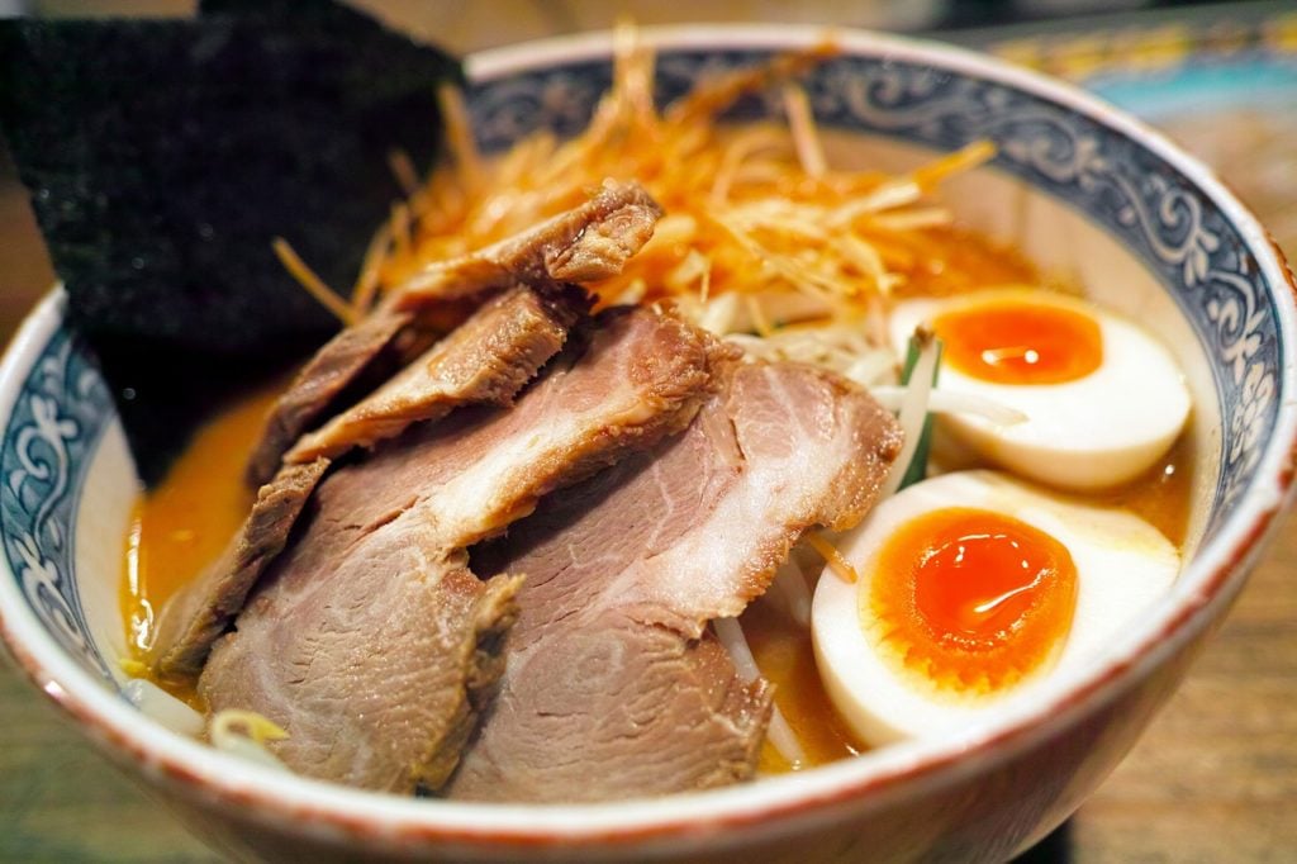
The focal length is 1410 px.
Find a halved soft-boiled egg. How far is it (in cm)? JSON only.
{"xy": [977, 601], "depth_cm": 20.0}
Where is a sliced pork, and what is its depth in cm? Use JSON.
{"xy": [409, 579], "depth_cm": 19.0}
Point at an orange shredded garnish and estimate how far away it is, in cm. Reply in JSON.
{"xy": [709, 205], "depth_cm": 26.9}
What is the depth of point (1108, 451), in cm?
22.1
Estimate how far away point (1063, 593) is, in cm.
20.0
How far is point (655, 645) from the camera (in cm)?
18.6
